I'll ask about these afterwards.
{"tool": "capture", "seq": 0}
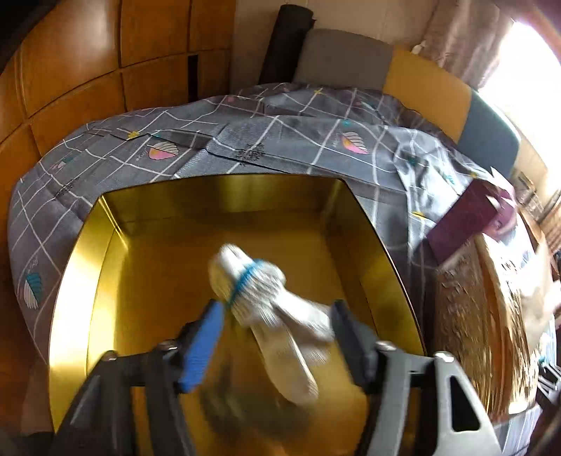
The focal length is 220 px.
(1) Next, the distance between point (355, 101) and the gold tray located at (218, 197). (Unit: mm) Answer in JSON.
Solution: {"estimate_mm": 578}
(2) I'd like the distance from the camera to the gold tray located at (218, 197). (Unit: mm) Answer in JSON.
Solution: {"estimate_mm": 220}
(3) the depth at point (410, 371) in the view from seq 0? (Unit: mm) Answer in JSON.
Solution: {"estimate_mm": 55}
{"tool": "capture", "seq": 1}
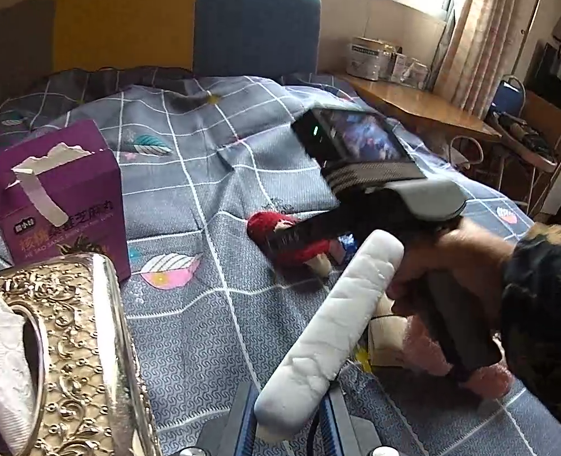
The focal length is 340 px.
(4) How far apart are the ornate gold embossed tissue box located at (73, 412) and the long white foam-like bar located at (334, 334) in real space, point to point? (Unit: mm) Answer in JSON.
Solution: {"estimate_mm": 111}
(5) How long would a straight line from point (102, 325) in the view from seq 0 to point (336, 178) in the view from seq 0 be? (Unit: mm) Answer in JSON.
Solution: {"estimate_mm": 284}
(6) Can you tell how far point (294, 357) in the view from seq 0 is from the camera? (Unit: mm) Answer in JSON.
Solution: {"estimate_mm": 127}
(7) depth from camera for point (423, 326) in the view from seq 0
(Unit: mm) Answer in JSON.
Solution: {"estimate_mm": 175}
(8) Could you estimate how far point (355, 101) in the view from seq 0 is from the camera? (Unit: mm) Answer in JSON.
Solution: {"estimate_mm": 519}
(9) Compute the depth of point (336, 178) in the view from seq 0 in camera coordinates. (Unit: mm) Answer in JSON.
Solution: {"estimate_mm": 219}
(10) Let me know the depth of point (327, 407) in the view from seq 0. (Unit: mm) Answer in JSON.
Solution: {"estimate_mm": 132}
